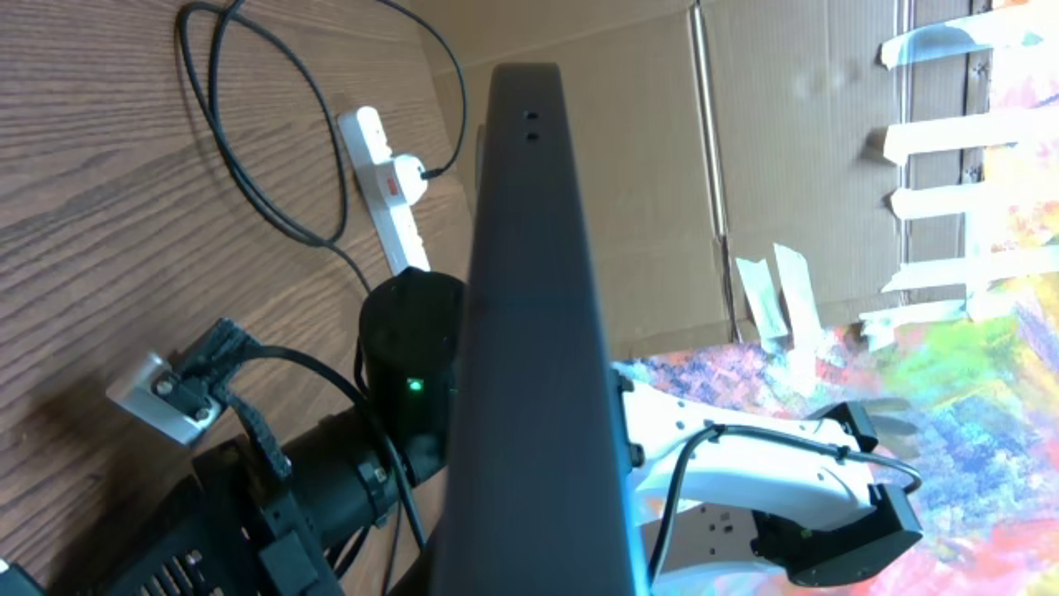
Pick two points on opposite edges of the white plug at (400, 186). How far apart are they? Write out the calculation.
Physical size ≈ 6.4 cm
Edge pixels: (366, 199), (422, 179)
Size in the image = √((422 - 366)² + (199 - 179)²) = 59 px
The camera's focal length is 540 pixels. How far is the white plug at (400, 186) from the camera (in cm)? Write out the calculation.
Depth = focal length · physical size / size in the image = 540 · 6.4 / 59 = 58.6 cm
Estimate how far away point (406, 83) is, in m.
0.776
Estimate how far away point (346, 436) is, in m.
0.269
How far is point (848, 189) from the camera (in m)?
0.919
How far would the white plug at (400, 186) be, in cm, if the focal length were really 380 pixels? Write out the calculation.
Depth = focal length · physical size / size in the image = 380 · 6.4 / 59 = 41.2 cm
